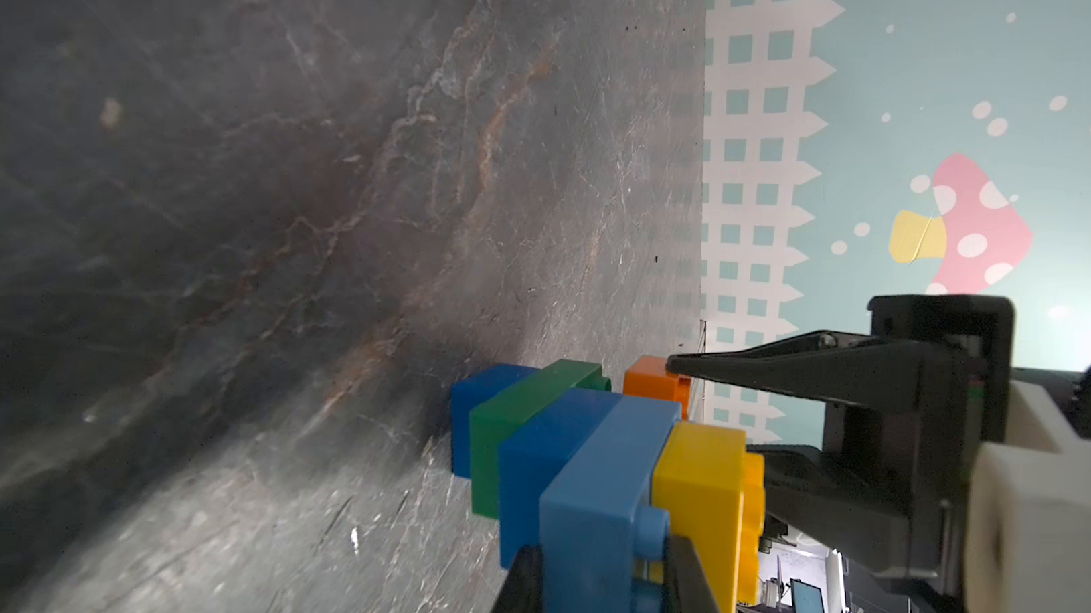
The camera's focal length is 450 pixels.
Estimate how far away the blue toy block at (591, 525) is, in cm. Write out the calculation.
Real span ~ 2.4 cm
Opposite edges: (540, 520), (666, 534)
Span in pixels = sqrt((666 - 540)**2 + (534 - 520)**2) = 127 px
Distance from the camera = focal length * real span / span in pixels = 450 * 2.4 / 127 = 8.5 cm
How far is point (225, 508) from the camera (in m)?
0.090
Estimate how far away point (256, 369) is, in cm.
9.3
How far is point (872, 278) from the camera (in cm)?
66.5
